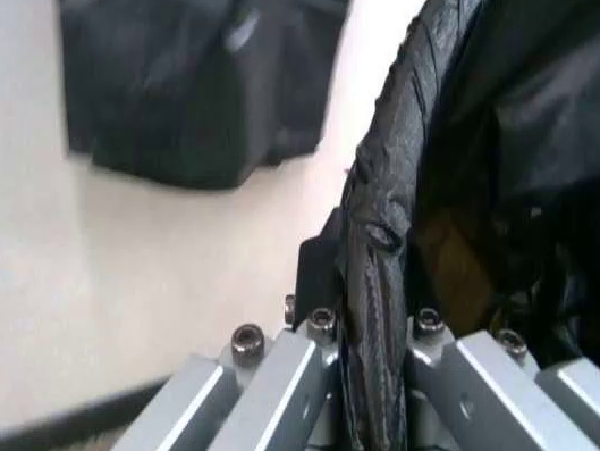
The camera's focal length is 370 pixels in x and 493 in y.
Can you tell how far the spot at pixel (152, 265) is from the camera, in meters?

0.461 meters

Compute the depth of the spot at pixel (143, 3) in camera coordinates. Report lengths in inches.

10.4 inches

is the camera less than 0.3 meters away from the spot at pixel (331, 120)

No

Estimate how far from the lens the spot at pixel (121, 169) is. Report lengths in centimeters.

30.3 centimeters

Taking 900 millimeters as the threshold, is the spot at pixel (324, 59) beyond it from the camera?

No

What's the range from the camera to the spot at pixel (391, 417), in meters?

0.087 meters

